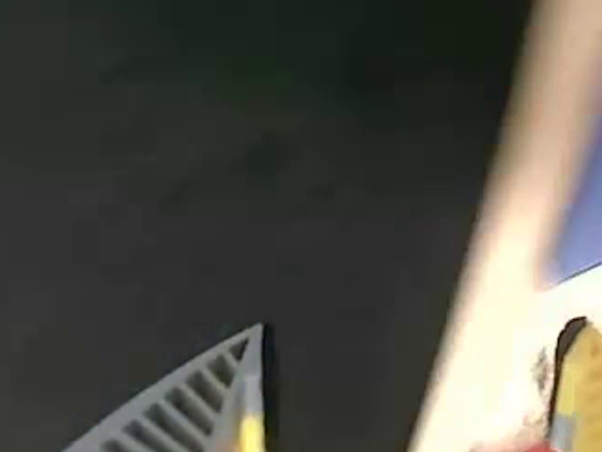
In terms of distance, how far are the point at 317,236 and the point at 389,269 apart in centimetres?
1.5

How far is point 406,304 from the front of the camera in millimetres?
164

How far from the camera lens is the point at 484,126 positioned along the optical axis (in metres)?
0.147

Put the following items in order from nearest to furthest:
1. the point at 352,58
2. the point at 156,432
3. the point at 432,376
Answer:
the point at 156,432 → the point at 352,58 → the point at 432,376

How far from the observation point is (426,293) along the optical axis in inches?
6.37

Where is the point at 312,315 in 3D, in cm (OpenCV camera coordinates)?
(0.2, 1.8, 16.9)

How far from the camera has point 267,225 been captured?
16.3cm

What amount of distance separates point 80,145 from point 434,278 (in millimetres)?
73

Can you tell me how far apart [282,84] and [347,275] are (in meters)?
0.039

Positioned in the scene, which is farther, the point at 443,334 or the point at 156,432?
the point at 443,334

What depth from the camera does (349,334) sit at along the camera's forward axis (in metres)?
0.169

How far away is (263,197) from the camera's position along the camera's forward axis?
0.161m

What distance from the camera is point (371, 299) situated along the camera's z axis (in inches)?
6.48

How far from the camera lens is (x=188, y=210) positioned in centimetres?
16.6

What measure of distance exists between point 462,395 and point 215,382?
69 mm

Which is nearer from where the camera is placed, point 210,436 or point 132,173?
point 210,436

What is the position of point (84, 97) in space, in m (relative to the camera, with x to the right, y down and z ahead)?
(-0.041, -0.024, 0.161)

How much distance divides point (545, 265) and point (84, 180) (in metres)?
0.090

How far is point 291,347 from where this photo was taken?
0.568 feet

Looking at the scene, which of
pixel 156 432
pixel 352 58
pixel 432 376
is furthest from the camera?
pixel 432 376

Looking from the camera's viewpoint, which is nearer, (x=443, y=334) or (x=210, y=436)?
(x=210, y=436)

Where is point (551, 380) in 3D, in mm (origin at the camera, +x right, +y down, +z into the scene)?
(48, 30, 163)
